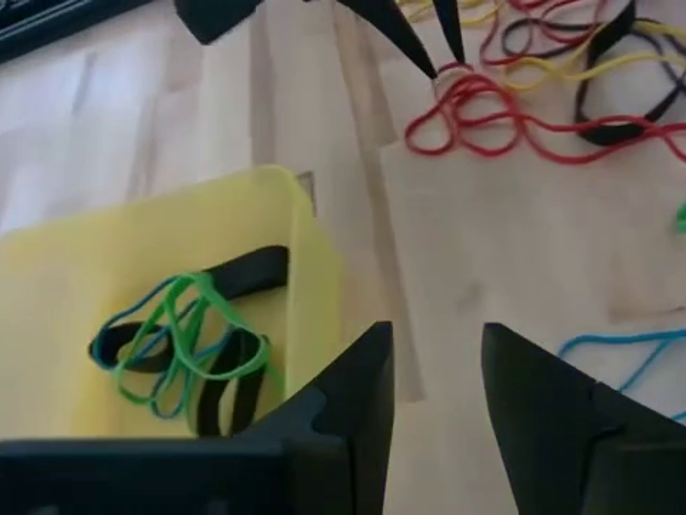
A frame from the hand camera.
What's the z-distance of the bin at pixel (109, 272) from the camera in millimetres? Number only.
275
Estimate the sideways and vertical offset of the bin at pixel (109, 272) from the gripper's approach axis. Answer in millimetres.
183 left, 45 down
